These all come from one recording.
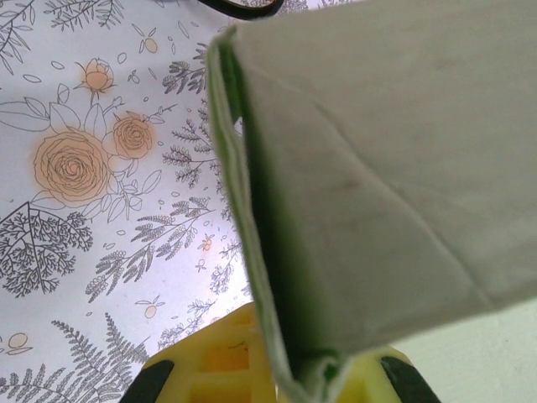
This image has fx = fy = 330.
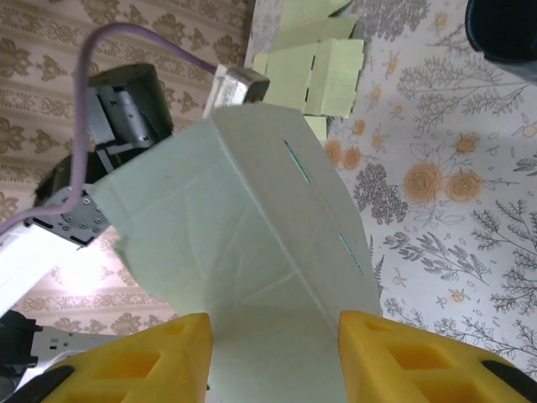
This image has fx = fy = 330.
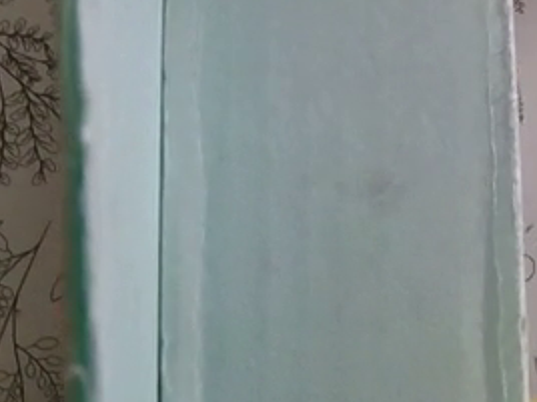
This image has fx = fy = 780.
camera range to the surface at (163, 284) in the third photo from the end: 22.6 cm
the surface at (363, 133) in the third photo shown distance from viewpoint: 6.7 cm
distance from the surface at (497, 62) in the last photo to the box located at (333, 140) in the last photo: 1.7 cm
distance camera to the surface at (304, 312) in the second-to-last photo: 9.7 cm
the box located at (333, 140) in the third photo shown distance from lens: 6.7 cm
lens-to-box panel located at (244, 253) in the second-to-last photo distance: 9.5 cm
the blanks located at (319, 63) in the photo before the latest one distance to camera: 45.1 cm
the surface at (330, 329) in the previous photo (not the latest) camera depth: 9.7 cm
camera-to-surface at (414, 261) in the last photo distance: 6.7 cm
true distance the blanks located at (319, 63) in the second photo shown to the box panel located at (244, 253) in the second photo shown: 41.8 cm
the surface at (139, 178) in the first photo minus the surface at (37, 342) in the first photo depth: 4.7 cm
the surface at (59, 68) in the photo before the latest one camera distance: 63.0 cm
